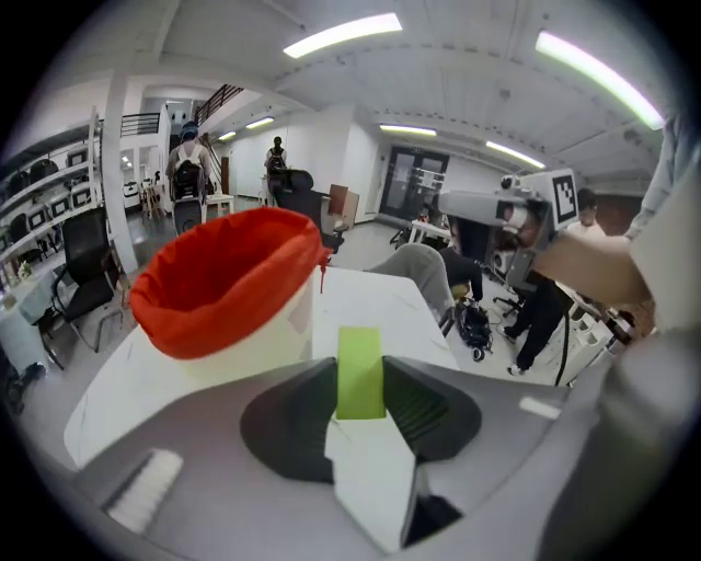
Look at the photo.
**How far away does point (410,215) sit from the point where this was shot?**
5.21 m.

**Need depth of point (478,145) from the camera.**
2.58 m.

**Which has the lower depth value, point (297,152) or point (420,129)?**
Point (420,129).

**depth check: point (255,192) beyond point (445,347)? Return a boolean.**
True

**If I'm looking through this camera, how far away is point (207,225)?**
0.17 m.

